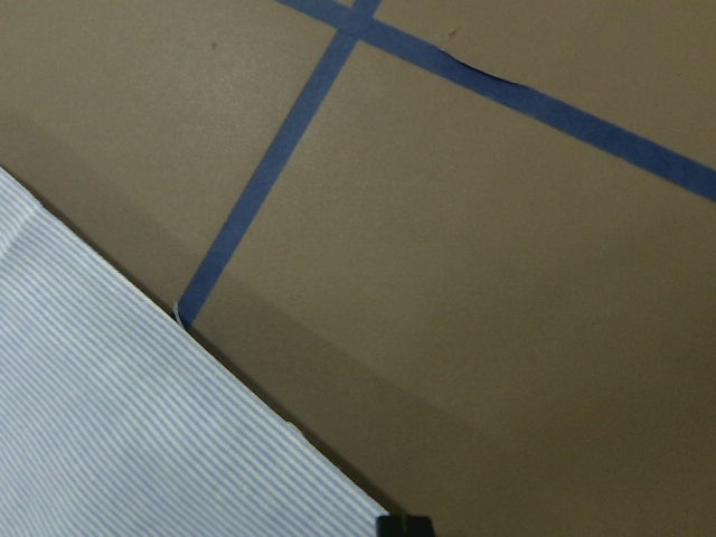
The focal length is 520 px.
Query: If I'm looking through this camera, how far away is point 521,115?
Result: 18.8cm.
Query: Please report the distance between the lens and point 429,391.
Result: 18.2cm.
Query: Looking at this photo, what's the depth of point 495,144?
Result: 18.8cm.
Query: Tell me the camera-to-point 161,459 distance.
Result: 19.6cm.
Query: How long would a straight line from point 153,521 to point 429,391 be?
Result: 11.4cm.
